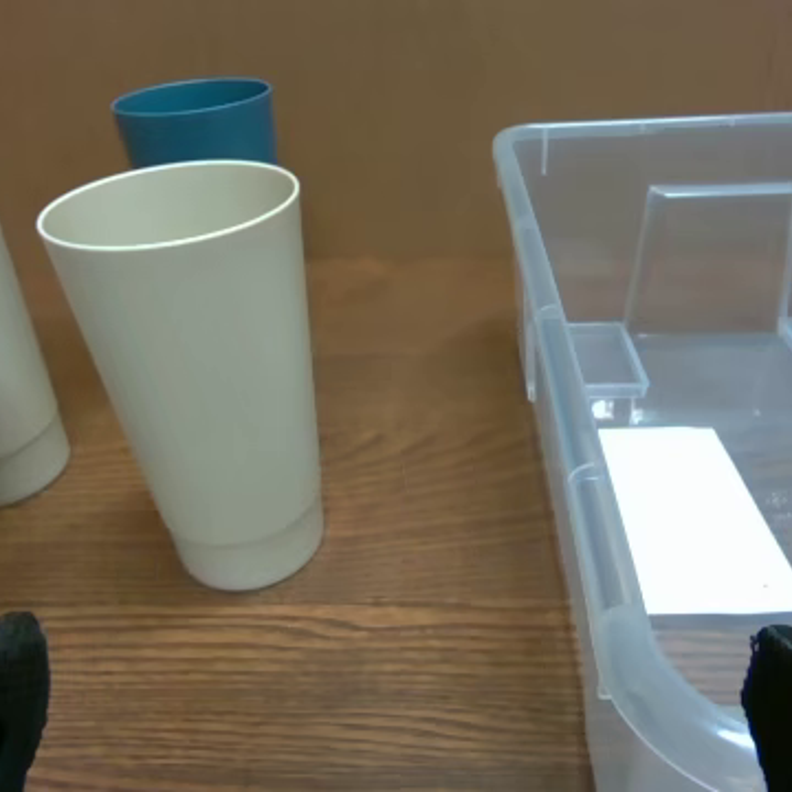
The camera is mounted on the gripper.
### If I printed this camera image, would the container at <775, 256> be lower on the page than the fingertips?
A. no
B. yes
A.

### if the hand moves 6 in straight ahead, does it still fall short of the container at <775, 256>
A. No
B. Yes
B.

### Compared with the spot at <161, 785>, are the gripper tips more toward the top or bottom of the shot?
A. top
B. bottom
A.

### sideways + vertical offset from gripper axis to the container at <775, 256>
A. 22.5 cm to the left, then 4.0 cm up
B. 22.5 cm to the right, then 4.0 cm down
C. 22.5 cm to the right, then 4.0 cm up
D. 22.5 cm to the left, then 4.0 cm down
B.

